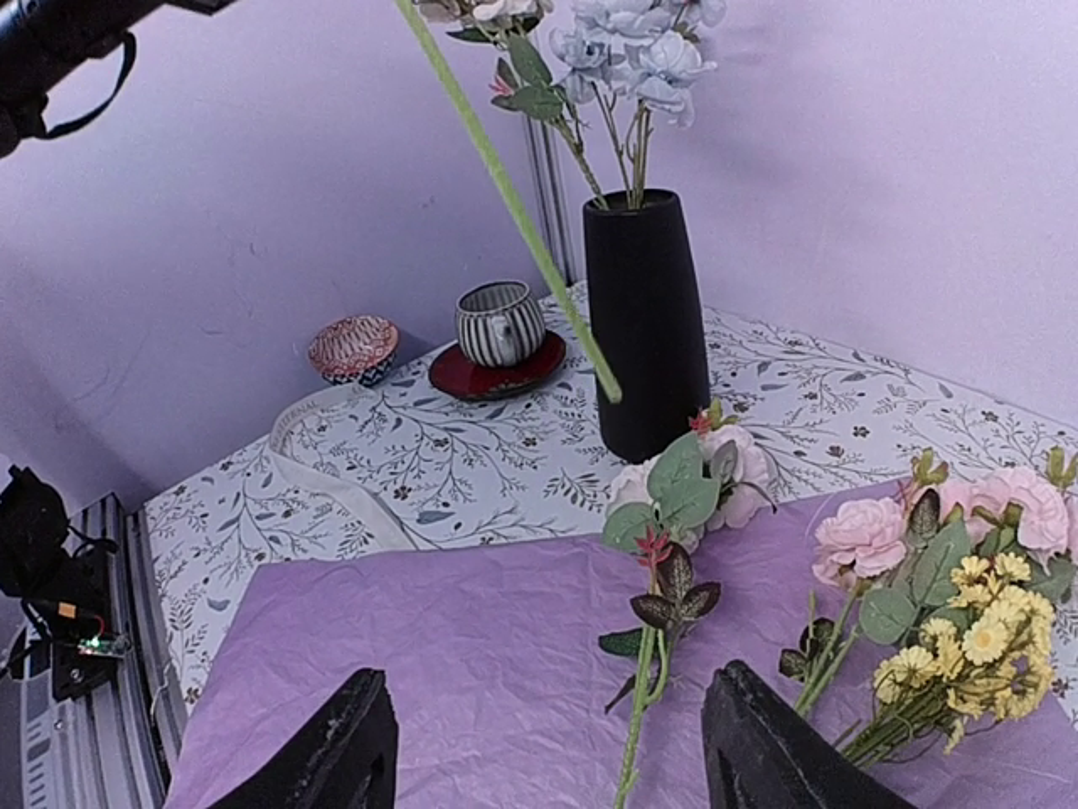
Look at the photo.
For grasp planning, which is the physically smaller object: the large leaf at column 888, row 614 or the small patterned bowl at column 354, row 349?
large leaf
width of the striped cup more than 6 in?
No.
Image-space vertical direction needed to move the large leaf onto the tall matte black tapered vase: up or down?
up
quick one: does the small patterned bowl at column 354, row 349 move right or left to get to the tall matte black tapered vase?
right
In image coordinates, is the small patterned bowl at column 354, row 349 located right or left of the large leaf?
left
